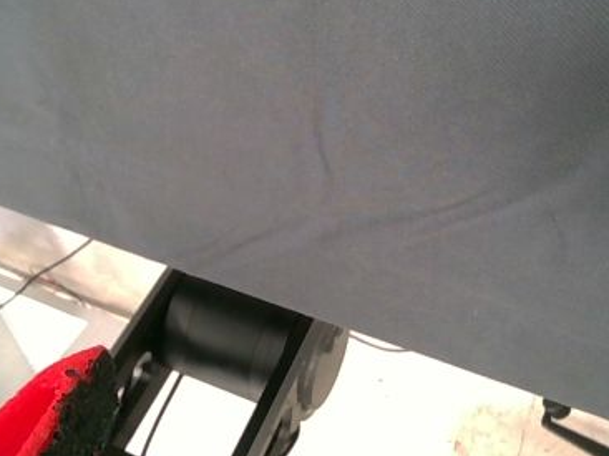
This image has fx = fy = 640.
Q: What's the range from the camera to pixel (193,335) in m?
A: Measured from the camera, pixel (193,335) is 0.619 m away.
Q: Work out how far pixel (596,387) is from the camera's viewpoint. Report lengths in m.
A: Pixel (596,387) lies at roughly 0.236 m from the camera.
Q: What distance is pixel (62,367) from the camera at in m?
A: Measured from the camera, pixel (62,367) is 0.088 m away.
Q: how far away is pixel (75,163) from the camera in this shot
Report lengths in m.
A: The z-distance from the camera to pixel (75,163) is 0.282 m.
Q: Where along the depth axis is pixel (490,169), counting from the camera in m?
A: Looking through the camera, pixel (490,169) is about 0.194 m away.
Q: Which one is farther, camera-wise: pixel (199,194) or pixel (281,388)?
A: Comparing how far pixel (199,194) and pixel (281,388) are from the camera, the farther is pixel (281,388).
